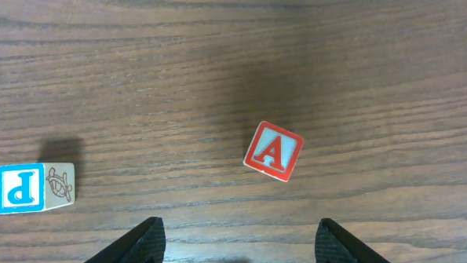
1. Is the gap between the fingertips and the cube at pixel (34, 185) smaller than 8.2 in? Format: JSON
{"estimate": true}
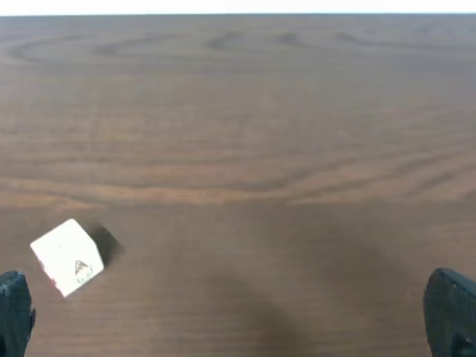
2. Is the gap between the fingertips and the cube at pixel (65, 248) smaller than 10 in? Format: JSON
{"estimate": true}
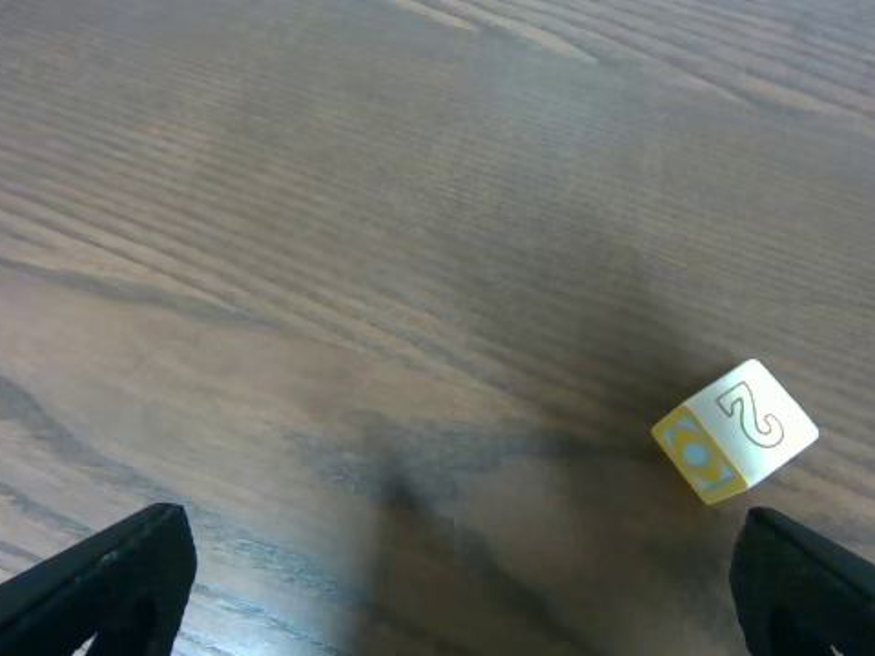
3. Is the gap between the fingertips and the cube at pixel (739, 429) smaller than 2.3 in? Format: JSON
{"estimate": false}
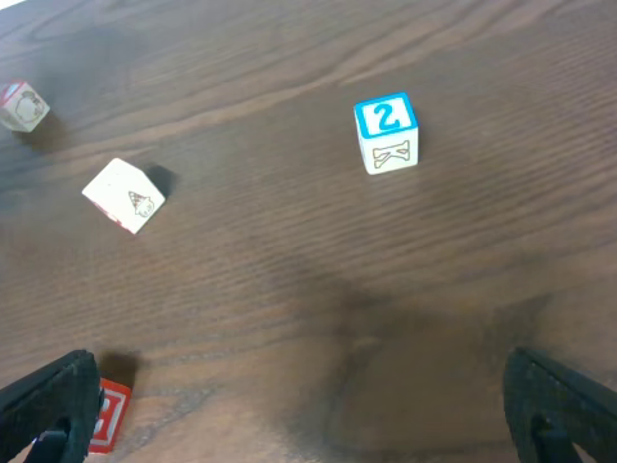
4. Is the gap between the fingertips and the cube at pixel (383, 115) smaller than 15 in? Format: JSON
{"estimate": true}
